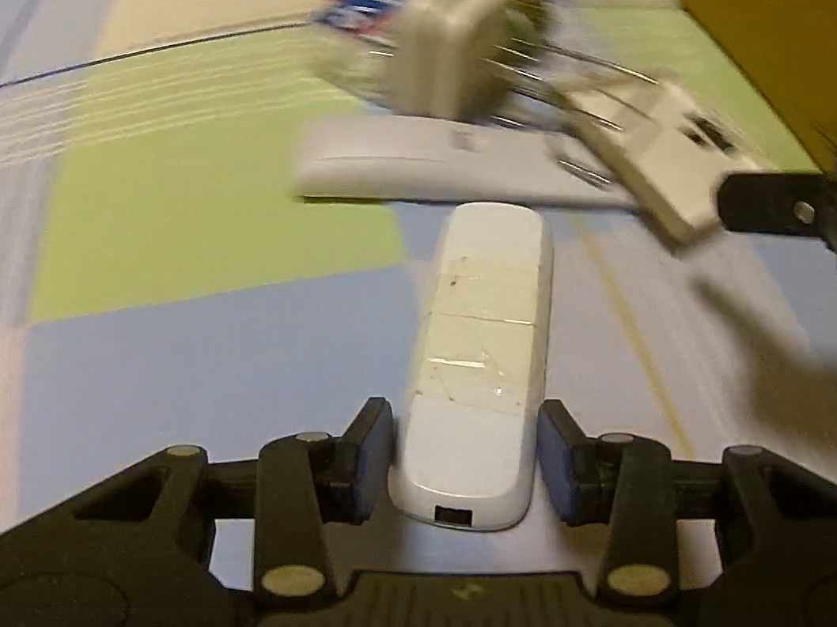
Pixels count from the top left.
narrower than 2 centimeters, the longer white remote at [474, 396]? No
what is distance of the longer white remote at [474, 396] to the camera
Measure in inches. Approximately 6.1 inches
